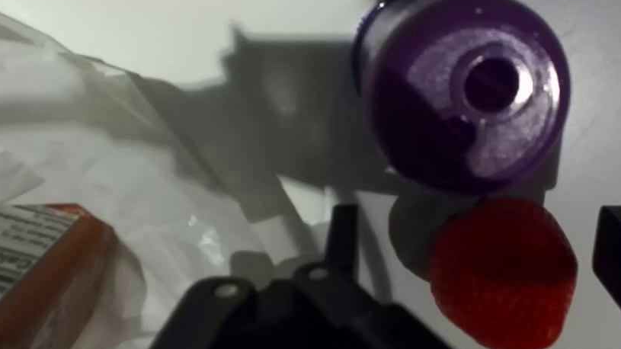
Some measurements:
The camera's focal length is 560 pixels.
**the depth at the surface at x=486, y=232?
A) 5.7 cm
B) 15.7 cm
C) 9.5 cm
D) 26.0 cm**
B) 15.7 cm

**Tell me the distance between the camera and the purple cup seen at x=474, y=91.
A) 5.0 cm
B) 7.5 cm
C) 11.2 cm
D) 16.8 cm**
C) 11.2 cm

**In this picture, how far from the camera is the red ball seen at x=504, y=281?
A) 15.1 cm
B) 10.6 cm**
A) 15.1 cm

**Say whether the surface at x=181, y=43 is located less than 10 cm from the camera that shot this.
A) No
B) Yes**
A) No

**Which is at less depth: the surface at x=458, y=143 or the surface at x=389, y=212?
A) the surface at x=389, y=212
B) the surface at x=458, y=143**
B) the surface at x=458, y=143

